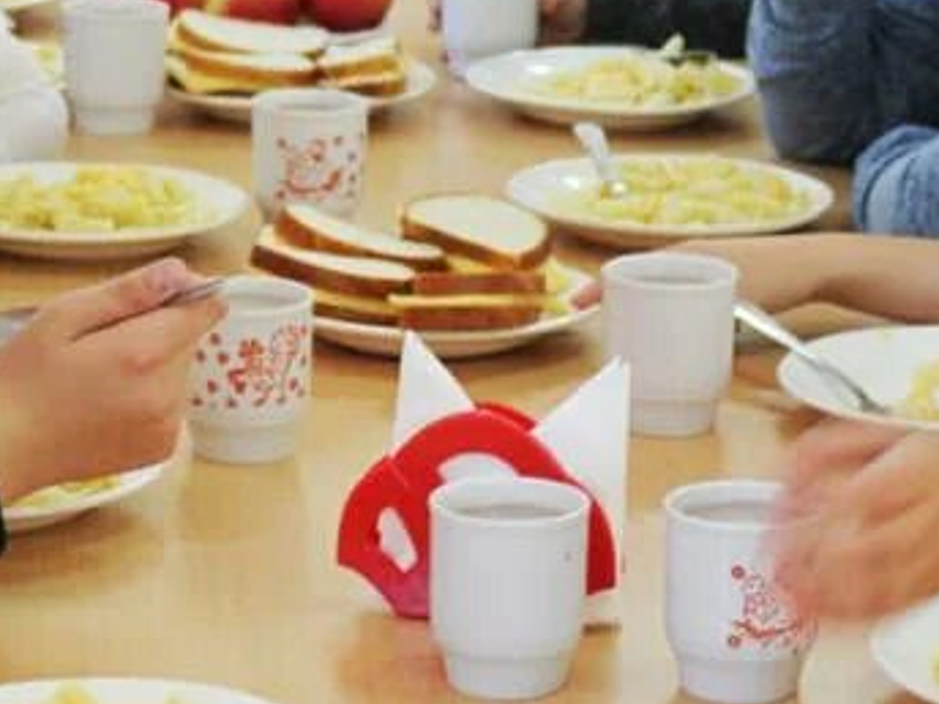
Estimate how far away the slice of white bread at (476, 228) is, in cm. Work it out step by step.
Edges: (402, 211), (550, 247)
True size ≈ 9.7 cm
Size in pixels = √((550 − 402)² + (247 − 211)²) = 152 px
Focal length ≈ 3440 px
Distance from the camera = focal length × true size / size in pixels = 3440 × 9.7 / 152 = 219.5 cm
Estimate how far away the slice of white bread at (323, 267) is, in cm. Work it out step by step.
Edges: (251, 254), (410, 288)
True size ≈ 10.3 cm
Size in pixels = √((410 − 251)² + (288 − 254)²) = 163 px
Distance from the camera = focal length × true size / size in pixels = 3440 × 10.3 / 163 = 217.4 cm
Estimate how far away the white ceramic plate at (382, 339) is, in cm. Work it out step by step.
Edges: (318, 339), (599, 299)
True size ≈ 17.5 cm
Size in pixels = √((599 − 318)² + (339 − 299)²) = 284 px
Distance from the camera = focal length × true size / size in pixels = 3440 × 17.5 / 284 = 212.0 cm
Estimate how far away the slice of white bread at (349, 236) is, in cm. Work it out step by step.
Edges: (277, 210), (442, 266)
True size ≈ 11.0 cm
Size in pixels = √((442 − 277)² + (266 − 210)²) = 174 px
Distance from the camera = focal length × true size / size in pixels = 3440 × 11.0 / 174 = 217.5 cm
